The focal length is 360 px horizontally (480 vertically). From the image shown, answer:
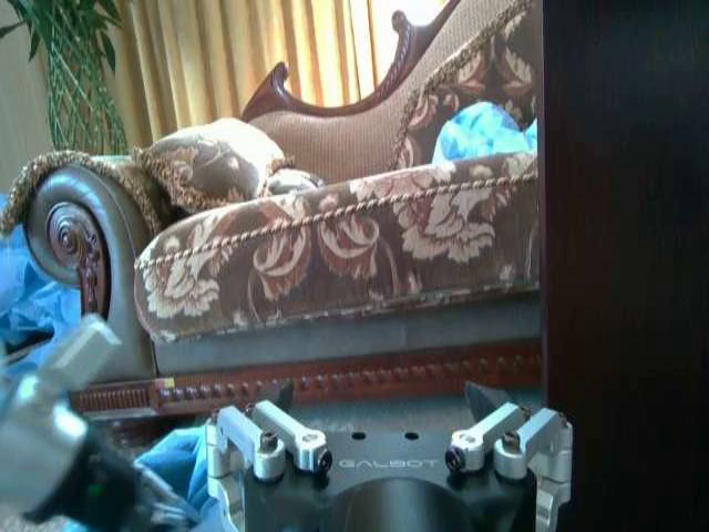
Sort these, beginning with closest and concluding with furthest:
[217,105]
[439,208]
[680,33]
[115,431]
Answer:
[680,33] < [439,208] < [115,431] < [217,105]

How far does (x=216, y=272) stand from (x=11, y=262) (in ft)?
3.29

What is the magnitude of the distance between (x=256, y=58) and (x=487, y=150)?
1.88 metres

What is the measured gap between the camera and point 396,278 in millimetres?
753

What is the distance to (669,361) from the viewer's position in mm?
448

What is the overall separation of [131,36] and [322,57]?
1.27 metres

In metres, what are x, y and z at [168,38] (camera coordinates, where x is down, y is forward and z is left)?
(-1.138, 2.296, 1.226)

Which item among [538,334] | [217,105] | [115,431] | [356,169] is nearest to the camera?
[538,334]

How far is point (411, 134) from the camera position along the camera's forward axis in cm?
132.8

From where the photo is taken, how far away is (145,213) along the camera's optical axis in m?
0.94

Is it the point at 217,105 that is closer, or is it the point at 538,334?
the point at 538,334

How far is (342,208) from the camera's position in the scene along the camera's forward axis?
0.77 meters

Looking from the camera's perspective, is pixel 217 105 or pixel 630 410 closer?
pixel 630 410

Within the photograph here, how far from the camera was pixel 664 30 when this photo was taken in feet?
1.28

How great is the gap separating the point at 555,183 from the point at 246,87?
2376 mm

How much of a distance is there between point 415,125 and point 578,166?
37.41 inches

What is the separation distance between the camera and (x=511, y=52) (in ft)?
4.27

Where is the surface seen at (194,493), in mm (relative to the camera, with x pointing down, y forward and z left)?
(205, 443, 204)

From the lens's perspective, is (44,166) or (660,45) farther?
(44,166)

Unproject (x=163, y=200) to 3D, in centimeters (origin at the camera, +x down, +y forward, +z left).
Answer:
(-15.1, 98.1, 53.7)

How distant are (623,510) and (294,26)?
7.862 ft

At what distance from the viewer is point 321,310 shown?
0.79 metres

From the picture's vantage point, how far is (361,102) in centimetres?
169.7
